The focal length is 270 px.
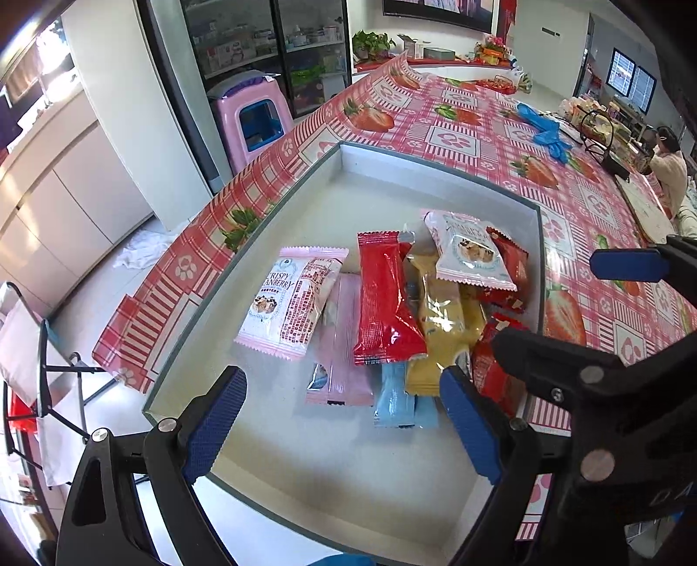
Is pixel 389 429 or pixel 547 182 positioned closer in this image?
pixel 389 429

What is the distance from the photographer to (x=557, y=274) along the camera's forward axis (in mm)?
195

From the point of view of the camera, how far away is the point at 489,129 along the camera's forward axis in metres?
0.329

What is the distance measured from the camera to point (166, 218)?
990 mm

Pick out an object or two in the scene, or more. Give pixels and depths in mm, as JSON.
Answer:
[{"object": "pale pink sachet", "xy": [343, 343], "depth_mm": 158}]

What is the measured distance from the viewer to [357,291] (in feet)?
0.567

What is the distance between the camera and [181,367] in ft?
0.486

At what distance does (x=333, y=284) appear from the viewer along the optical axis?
0.176 metres

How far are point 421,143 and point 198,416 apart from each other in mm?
359

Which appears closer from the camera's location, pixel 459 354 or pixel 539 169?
pixel 459 354

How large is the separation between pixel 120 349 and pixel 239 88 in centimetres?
112.3

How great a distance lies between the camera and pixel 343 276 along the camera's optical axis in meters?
0.181

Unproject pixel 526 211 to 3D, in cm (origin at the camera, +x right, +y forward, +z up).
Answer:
(17.4, 19.9, 8.1)

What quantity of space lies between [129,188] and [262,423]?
1.273m

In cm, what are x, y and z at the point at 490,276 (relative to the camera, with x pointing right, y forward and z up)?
(9.3, 14.9, 1.3)

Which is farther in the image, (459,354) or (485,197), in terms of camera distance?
(485,197)

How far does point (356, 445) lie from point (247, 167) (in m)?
0.215

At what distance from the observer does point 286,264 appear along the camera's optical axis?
181 mm
